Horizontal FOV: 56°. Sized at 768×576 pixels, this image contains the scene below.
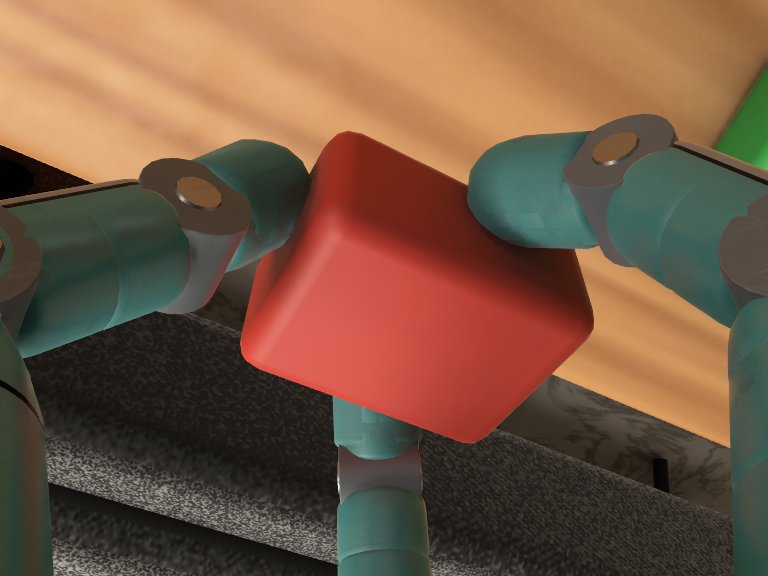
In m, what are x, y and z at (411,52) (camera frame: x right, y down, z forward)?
(0.008, -0.067, 0.208)

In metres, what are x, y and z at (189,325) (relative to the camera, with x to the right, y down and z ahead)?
(-0.284, 0.055, 1.063)

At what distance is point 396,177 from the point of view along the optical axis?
119 millimetres

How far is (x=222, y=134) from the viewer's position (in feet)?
0.734

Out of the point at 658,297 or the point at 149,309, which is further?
the point at 658,297

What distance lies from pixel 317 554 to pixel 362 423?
3.097ft

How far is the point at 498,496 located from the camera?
113.3 centimetres

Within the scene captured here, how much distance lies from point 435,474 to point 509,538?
0.470 feet

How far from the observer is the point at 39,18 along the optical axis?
0.661 ft

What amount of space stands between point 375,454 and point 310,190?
0.182 feet

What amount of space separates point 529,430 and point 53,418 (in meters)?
1.022

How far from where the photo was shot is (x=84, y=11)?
0.657ft

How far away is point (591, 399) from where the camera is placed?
5.003ft

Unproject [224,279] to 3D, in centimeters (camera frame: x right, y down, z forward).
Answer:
(-28.9, -1.5, 132.1)

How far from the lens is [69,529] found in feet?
2.983

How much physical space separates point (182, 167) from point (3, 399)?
48 millimetres

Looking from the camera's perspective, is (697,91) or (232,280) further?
(232,280)

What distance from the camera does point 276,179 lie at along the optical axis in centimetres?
11.3

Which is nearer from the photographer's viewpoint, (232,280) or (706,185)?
(706,185)

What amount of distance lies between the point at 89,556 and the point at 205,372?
0.271m

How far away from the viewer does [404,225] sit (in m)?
0.110

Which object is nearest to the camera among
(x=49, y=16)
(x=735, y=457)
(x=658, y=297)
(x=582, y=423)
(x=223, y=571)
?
(x=735, y=457)

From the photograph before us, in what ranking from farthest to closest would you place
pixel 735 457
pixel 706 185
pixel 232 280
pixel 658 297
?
pixel 232 280
pixel 658 297
pixel 706 185
pixel 735 457
